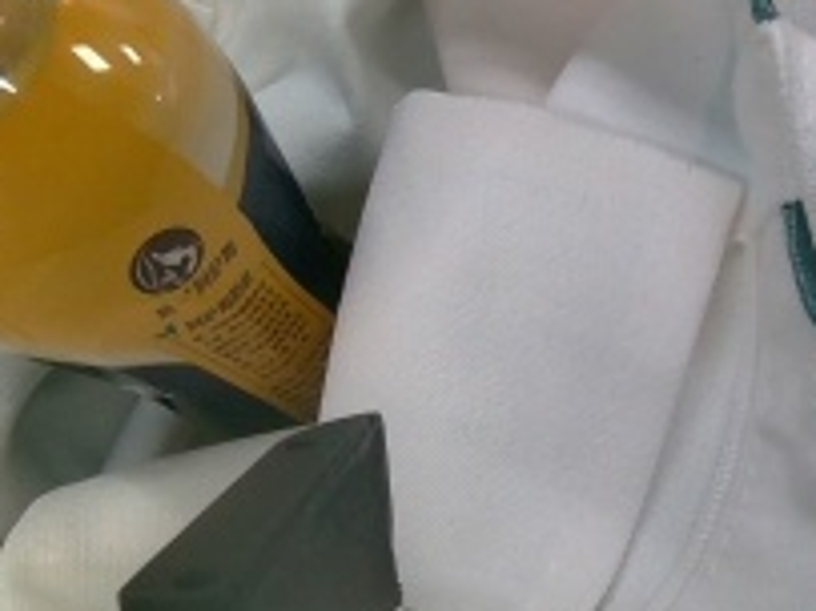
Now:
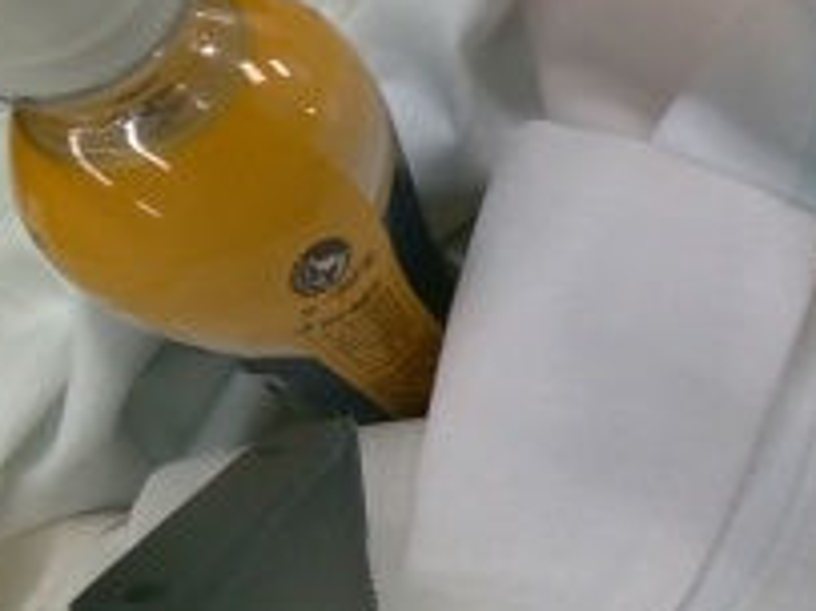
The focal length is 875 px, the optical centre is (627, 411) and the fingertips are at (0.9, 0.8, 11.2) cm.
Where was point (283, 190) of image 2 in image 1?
[107, 177]
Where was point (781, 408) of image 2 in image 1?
[696, 385]
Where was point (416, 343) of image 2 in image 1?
[313, 342]
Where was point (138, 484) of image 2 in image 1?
[18, 515]
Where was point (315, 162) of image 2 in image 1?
[140, 142]
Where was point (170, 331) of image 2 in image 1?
[12, 345]
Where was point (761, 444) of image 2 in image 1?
[676, 425]
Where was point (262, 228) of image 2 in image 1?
[91, 222]
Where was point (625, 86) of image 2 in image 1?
[520, 53]
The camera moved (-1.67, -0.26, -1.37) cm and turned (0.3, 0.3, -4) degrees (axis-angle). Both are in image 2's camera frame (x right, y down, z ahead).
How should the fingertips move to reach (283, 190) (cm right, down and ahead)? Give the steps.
In image 1: (107, 177)
Lens distortion: small
Corrected for the turn = (107, 177) rotated by (-0.3, -0.3, 4) degrees = (119, 145)
Disparity in x = 119 - 283 = -164 px
Pixels from centre = 119 - 627 = -508 px
Depth = (focal length * move right - pixels from centre * move ahead) / disparity = (875 * (-1.67) - (-508) * (-1.37)) / (-164) = (-1461.25 - 695.96) / (-164) = -2157.21 / (-164) = 13.2 cm
Right of the camera = (x - centre x) * depth / focal length = (283 - 627) * 13.2 / 875 = -5.2 cm
Down from the camera = (y - centre y) * depth / focal length = (190 - 411) * 13.2 / 875 = -3.3 cm
Offset = (right, down, depth) - fingertips = (-5.2, -3.3, 13.2) - (0.9, 0.8, 11.2) = (-6.1, -4.1, 2.0) cm
If I closed now, would that point be between the fingertips? no
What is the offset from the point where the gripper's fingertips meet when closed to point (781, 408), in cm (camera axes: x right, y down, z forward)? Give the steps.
In image 1: (696, 385)
Lens distortion: small
Corrected for the turn = (696, 385) rotated by (-0.3, -0.3, 4) degrees = (693, 394)
Disparity in x = 693 - 781 = -88 px
Pixels from centre = 693 - 627 = 66 px
Depth = (focal length * move right - pixels from centre * move ahead) / disparity = (875 * (-1.67) - 66 * (-1.37)) / (-88) = (-1461.25 - (-90.42)) / (-88) = -1370.83 / (-88) = 15.6 cm
Right of the camera = (x - centre x) * depth / focal length = (781 - 627) * 15.6 / 875 = 2.7 cm
Down from the camera = (y - centre y) * depth / focal length = (408 - 411) * 15.6 / 875 = -0.1 cm
Offset = (right, down, depth) - fingertips = (2.7, -0.1, 15.6) - (0.9, 0.8, 11.2) = (1.8, -0.9, 4.4) cm
If I closed now, would that point be between the fingertips? no
